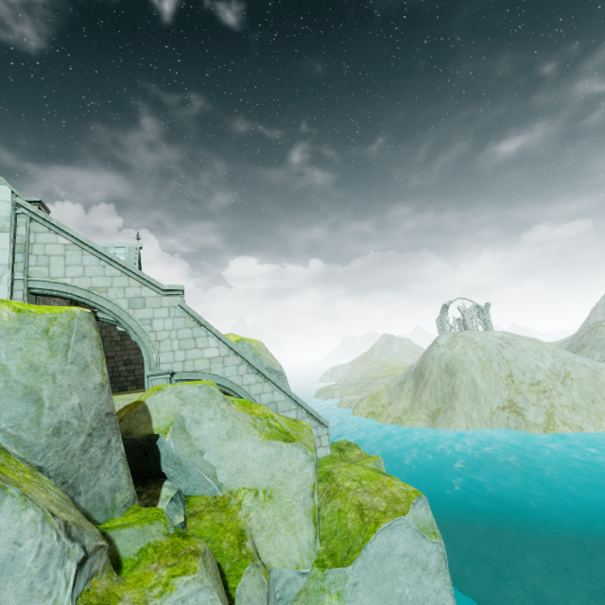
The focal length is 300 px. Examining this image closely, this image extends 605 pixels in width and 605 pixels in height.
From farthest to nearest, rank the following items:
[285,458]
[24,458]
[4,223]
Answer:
[4,223] > [285,458] > [24,458]

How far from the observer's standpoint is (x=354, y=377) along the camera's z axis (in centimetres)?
7581

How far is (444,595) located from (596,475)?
71.7 ft

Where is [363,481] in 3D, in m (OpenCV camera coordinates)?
(1.67, 4.92, 8.30)

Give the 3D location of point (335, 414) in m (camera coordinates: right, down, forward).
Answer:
(5.02, 17.24, 46.56)

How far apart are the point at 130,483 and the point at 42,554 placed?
237cm

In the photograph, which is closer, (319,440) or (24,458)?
(24,458)

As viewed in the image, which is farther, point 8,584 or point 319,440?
point 319,440

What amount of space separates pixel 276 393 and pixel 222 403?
3100 millimetres

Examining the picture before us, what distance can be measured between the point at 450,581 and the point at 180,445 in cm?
703

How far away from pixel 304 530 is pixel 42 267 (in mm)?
10718

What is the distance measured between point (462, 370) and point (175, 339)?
27701 millimetres

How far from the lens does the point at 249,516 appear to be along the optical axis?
22.5 feet

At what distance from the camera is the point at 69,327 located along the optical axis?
4.94 metres

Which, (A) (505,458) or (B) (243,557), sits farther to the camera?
(A) (505,458)

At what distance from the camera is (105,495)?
15.4 feet

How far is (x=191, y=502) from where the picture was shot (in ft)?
23.2

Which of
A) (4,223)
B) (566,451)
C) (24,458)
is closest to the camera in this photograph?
(24,458)

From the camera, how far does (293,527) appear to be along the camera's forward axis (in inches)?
273

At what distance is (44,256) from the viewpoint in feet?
31.4

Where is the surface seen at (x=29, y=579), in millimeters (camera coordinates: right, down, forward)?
(-2615, 2651, 2900)

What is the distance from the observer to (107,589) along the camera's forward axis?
3357 millimetres

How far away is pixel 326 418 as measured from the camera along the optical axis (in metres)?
47.2
